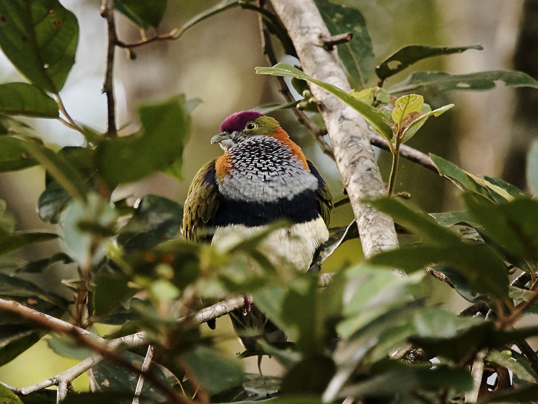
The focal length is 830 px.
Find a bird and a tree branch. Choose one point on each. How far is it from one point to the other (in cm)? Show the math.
Bird: pixel (257, 204), depth ≈ 58.6 cm
Tree branch: pixel (286, 90), depth ≈ 61.0 cm
Offset in the image plane ≈ 8.6 cm
Depth offset = 61.0 - 58.6 = 2.4 cm
Total distance = sqrt(offset in the image plane^2 + depth offset^2) = sqrt(8.6^2 + 2.4^2) = 8.9 cm
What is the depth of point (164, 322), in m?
0.299
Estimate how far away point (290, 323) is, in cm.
30.4
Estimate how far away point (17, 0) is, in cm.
50.5
